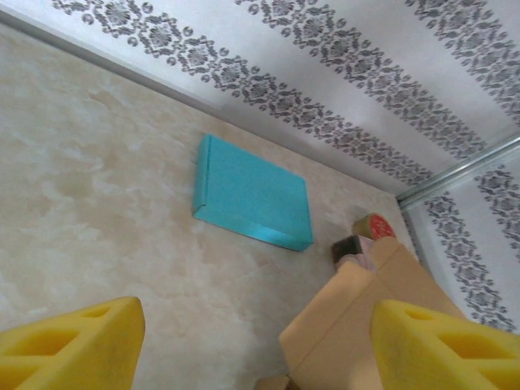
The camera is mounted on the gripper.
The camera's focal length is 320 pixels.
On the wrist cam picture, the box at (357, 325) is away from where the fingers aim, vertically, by 19 cm down.
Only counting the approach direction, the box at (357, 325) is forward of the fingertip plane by 17 cm.
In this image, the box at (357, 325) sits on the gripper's right.
